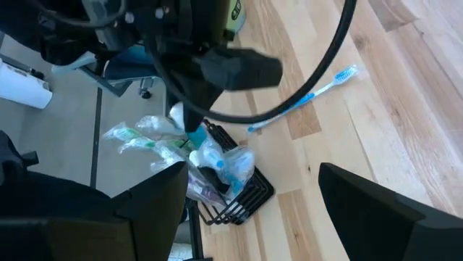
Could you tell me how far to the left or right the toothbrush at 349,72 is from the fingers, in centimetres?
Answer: Approximately 16.0 centimetres to the right.
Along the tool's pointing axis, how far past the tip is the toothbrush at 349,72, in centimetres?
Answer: The toothbrush at 349,72: 25.2 centimetres.
